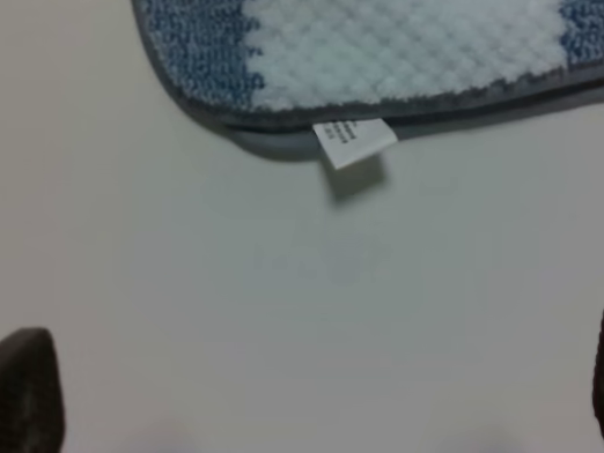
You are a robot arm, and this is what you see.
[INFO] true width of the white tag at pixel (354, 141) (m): 0.020
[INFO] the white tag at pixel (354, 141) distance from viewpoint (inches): 8.1
